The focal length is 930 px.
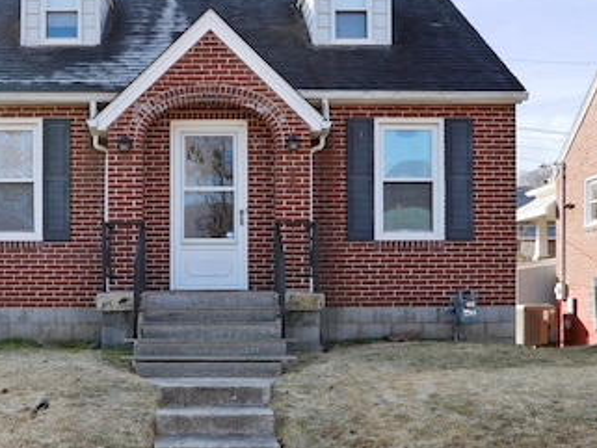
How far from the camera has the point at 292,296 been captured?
11.5 meters

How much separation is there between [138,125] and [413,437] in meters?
6.19

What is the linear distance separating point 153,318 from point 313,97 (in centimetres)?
399

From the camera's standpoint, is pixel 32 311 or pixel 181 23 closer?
pixel 32 311

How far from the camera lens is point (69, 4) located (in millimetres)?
13802

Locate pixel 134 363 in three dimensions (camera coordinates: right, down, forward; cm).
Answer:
(-175, 149, 983)

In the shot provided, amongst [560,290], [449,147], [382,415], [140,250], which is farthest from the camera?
[560,290]

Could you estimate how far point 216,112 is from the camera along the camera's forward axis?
41.1ft

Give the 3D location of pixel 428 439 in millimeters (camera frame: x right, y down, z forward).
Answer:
(996, 1667, 7385)

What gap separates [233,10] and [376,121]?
3.69 m

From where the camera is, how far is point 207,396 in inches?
333

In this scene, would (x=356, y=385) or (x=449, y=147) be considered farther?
(x=449, y=147)

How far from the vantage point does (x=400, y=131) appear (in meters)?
13.3

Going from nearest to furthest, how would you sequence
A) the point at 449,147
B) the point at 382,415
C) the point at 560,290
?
the point at 382,415 < the point at 449,147 < the point at 560,290

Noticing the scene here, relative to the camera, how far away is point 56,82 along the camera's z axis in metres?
12.6

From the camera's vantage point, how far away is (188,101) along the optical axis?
12.1 metres

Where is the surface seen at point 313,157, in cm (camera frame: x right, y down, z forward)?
(20, -94, 1297)

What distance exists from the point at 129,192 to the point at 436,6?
6.48 metres

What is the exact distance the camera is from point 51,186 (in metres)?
12.5

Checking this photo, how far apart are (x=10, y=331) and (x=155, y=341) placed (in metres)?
3.22

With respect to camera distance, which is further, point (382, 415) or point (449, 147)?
point (449, 147)

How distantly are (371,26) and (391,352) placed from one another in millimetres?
5440

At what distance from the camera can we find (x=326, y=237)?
1303cm
